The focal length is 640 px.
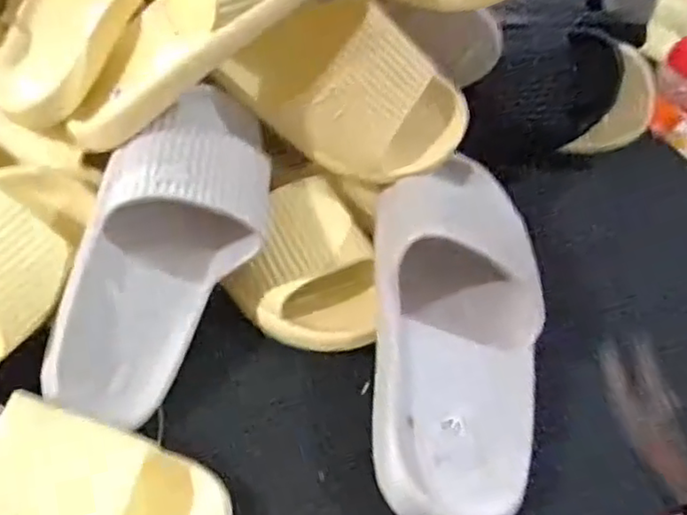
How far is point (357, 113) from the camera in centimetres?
47.1

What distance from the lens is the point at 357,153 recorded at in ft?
1.59

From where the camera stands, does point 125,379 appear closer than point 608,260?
Yes

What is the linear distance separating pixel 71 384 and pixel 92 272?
0.235ft

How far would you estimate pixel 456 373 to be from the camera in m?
0.43

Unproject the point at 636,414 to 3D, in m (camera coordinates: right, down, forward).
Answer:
(0.279, 0.155, 0.695)

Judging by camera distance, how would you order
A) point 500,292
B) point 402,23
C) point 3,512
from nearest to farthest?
point 3,512, point 500,292, point 402,23

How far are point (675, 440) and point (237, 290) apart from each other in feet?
1.48

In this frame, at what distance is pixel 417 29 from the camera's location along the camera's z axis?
1.609 feet

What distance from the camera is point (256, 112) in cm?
48.7

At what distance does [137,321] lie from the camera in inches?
15.81

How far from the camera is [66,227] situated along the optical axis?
42.7 centimetres

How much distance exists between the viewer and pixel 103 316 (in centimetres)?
38.7

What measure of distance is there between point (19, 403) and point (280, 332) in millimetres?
190

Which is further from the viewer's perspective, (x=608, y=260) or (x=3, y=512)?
(x=608, y=260)

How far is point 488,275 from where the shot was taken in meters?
0.43

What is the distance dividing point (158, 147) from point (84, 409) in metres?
0.17

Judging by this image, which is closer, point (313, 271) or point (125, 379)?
point (125, 379)

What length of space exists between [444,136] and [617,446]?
393mm

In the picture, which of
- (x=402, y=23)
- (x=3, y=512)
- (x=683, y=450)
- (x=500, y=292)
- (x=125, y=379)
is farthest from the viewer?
(x=683, y=450)

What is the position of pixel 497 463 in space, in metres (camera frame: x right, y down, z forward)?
(0.089, 0.125, 0.409)

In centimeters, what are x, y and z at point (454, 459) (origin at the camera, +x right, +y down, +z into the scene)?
(6.2, 12.1, 39.7)

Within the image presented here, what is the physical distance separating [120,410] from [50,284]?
0.300ft
